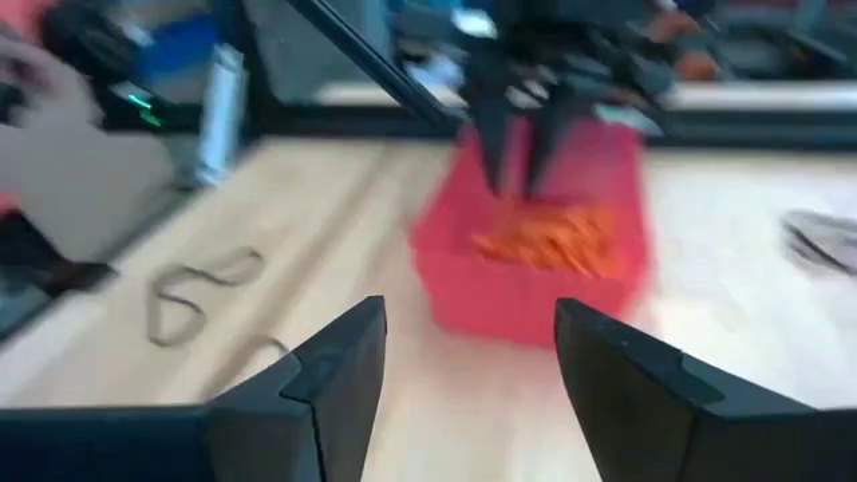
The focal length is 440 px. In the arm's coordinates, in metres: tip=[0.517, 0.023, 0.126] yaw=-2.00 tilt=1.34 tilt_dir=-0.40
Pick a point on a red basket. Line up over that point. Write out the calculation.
Red basket: at (492, 296)
Going straight down, the gripper lands: below the image
Error right in the image ≈ 0.014 m
Error up in the image ≈ 0.100 m
Image right, in the arm's axes = (cos(yaw), sin(yaw)) = (cos(-2.00), sin(-2.00)) = (-0.416, -0.909)
Image up, in the arm's axes = (-sin(yaw), cos(yaw)) = (0.909, -0.416)
Move = error right · image right + error up · image up = 0.014 · (-0.416, -0.909) + 0.100 · (0.909, -0.416) = (0.085, -0.054) m
New position = tip + move = (0.517, 0.023) + (0.085, -0.054) = (0.602, -0.031) m
Length of the move = √(0.085² + (-0.054)²) = 0.101 m
Lined up already (within 0.02 m)? 0.101 ≥ 0.02, so no
